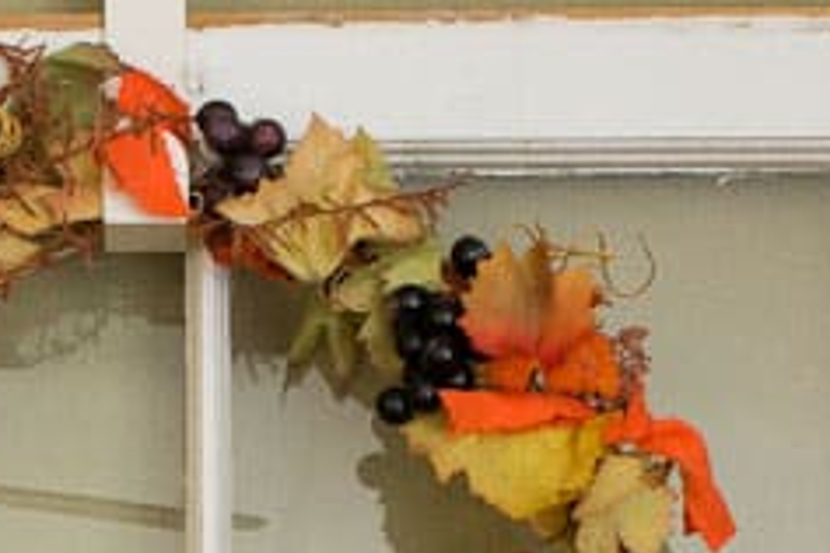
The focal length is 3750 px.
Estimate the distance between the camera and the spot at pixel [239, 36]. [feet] 5.0 feet
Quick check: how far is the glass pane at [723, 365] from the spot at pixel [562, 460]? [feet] 0.4 feet
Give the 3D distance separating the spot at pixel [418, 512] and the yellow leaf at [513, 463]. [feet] 0.3 feet
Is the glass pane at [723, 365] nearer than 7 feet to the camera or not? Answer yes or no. yes
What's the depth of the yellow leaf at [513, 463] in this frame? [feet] 4.8 feet
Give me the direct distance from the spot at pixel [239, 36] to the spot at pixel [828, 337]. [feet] 0.9 feet
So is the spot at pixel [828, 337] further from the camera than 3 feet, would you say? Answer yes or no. yes
